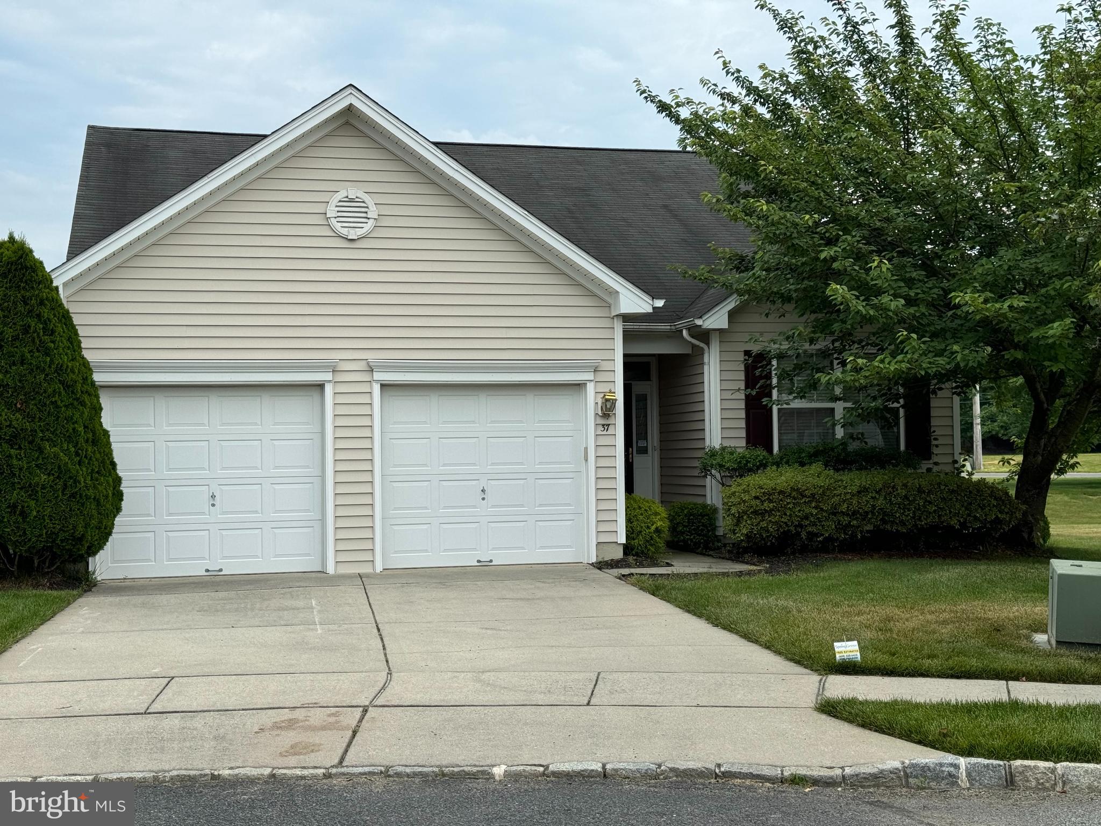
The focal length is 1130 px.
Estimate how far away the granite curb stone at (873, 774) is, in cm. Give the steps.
Edges: (842, 774), (904, 774)
Physical size: about 30.8 cm
Size in the image = 904 - 842 = 62 px
Distance from the camera = focal length * physical size / size in the image = 1130 * 30.8 / 62 = 561.4 cm
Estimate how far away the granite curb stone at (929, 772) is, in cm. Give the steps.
Edges: (906, 771), (960, 771)
Physical size: about 27.2 cm
Size in the image = 960 - 906 = 54 px
Distance from the camera = focal length * physical size / size in the image = 1130 * 27.2 / 54 = 569.2 cm
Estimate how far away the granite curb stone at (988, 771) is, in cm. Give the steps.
Edges: (965, 773), (1007, 773)
Physical size: about 20.8 cm
Size in the image = 1007 - 965 = 42 px
Distance from the camera = focal length * physical size / size in the image = 1130 * 20.8 / 42 = 559.6 cm
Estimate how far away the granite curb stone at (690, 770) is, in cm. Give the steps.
Edges: (659, 769), (715, 770)
Physical size: about 28.8 cm
Size in the image = sqrt((715 - 659)^2 + (770 - 769)^2) = 56 px
Distance from the camera = focal length * physical size / size in the image = 1130 * 28.8 / 56 = 581.1 cm
